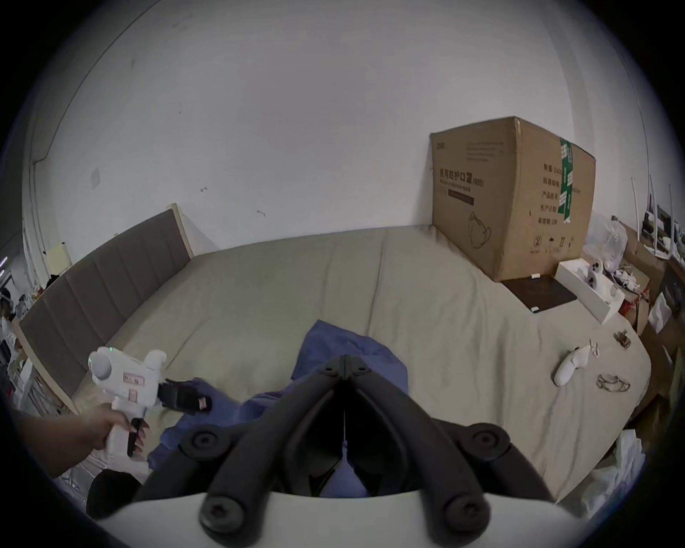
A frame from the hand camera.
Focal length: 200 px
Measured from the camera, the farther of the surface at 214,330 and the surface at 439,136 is the surface at 439,136.
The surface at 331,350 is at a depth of 0.372 meters.
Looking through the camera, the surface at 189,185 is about 0.910 meters away.
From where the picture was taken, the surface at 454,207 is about 0.743 meters away.
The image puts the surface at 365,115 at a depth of 0.772 meters.
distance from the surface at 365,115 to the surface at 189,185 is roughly 1.061 meters
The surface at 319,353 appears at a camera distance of 0.372 meters.
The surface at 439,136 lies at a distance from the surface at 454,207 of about 0.364 meters.
